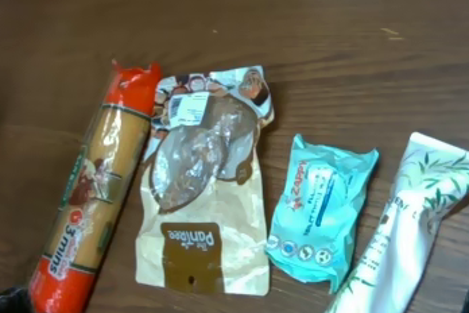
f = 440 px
Suppose you tipped the photo onto its side so its top edge faced right. Which of the tube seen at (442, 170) or the small teal packet seen at (310, 239) would sit nearer the left edge?
[A] the small teal packet [B] the tube
[A] the small teal packet
Sweeping your eyes across the image from left to right, which do you reach first, the small teal packet seen at (310, 239) or the tube?
[A] the tube [B] the small teal packet
[B] the small teal packet
Someone behind the camera is looking at the small teal packet seen at (310, 239). Which way should they turn their head to see the tube, right or left?
[A] left [B] right
[B] right
